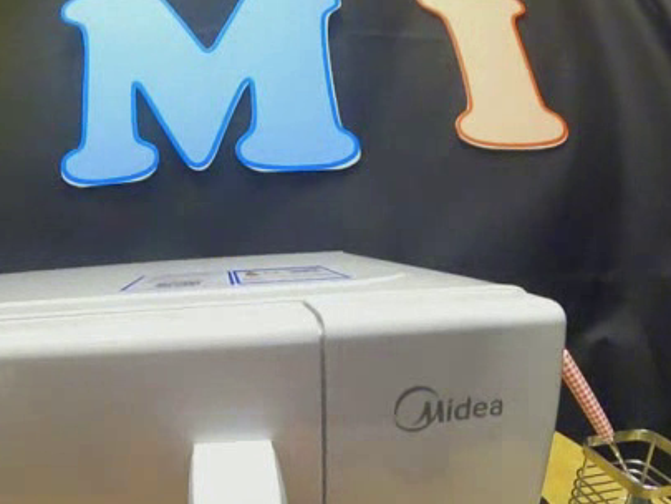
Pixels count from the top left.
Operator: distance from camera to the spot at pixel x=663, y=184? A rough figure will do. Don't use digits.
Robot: Sixty-five centimetres
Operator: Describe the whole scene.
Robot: A white Midea appliance that looks like a microwave fills the lower part of the view, with a handle on its front and labels on top. Behind it hangs a dark cloth with a large blue letter M and an orange letter I. At the lower right, a wire basket and a red and white checked handle are partly visible on a yellowish surface.
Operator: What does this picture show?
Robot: It shows the upper part of a white kitchen appliance in front of a dark backdrop decorated with big colourful letters.
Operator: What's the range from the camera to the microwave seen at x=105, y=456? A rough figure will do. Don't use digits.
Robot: Eleven centimetres
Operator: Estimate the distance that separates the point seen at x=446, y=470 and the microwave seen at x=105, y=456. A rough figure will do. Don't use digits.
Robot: Nine centimetres
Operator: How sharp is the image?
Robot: It is a bit soft and grainy, though the large shapes are easy to make out.
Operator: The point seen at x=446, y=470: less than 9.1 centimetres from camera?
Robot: No
